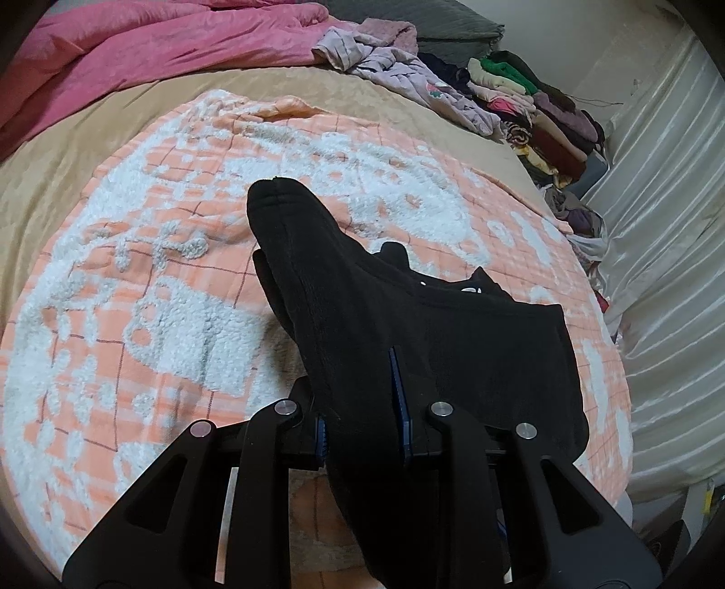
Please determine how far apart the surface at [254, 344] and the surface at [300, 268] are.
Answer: Approx. 92 mm
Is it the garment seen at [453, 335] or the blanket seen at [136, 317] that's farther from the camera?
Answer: The garment
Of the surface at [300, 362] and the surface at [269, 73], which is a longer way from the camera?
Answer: The surface at [269, 73]
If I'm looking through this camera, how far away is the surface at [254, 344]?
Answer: Approx. 187 mm
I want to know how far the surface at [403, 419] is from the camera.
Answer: Approx. 77 mm
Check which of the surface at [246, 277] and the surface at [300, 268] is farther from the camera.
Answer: The surface at [246, 277]
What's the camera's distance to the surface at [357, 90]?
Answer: Approx. 569 mm
